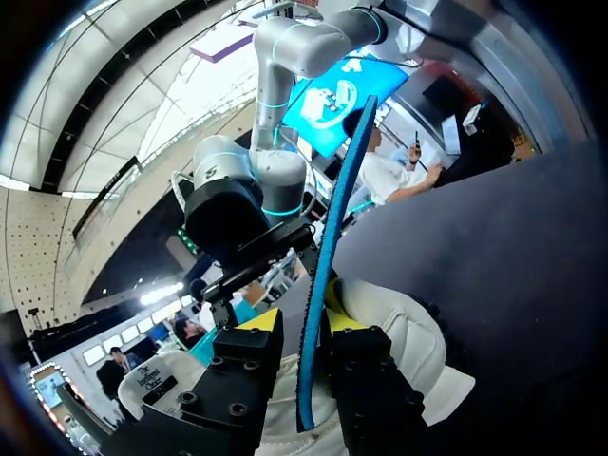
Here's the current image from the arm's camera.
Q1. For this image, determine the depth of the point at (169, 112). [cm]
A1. It's about 405.5 cm away.

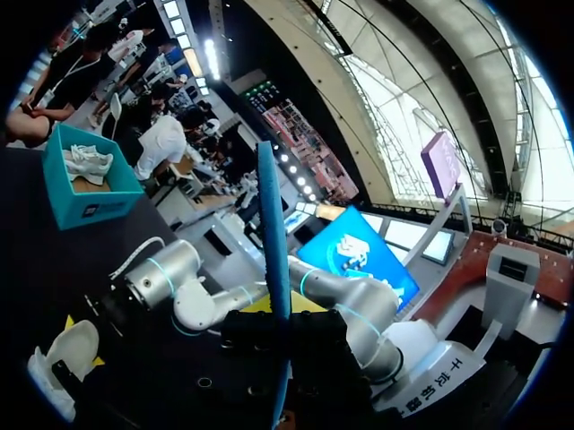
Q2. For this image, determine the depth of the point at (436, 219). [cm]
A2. It's about 168.3 cm away.

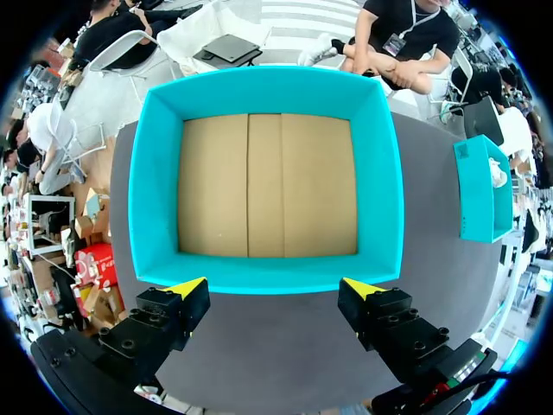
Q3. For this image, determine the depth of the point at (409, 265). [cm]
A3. It's about 34.2 cm away.

